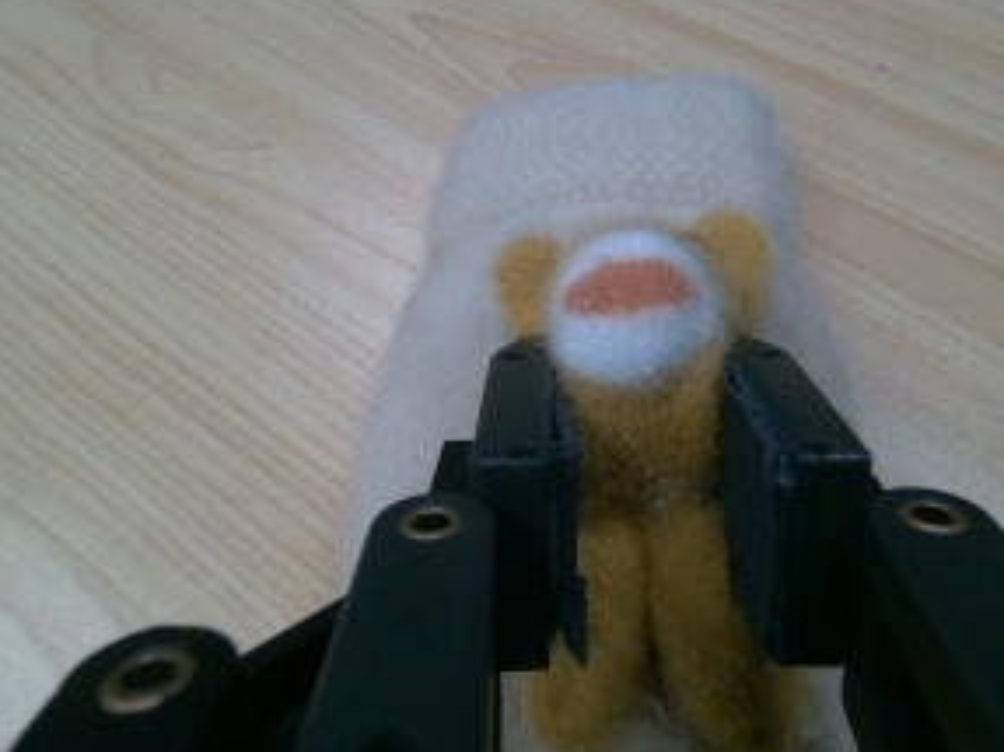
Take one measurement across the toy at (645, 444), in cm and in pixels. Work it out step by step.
Real size ≈ 6.2 cm
Edges: (629, 228), (665, 702)
Size in pixels = √((665 - 629)² + (702 - 228)²) = 475 px
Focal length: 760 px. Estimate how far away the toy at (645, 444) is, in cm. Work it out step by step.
Distance from the camera = focal length × real size / size in pixels = 760 × 6.2 / 475 = 9.9 cm
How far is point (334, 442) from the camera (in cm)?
15.2
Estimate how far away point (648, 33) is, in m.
0.21
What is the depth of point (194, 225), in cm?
18.3
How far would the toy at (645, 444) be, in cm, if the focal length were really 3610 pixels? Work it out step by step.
Distance from the camera = focal length × real size / size in pixels = 3610 × 6.2 / 475 = 47.1 cm
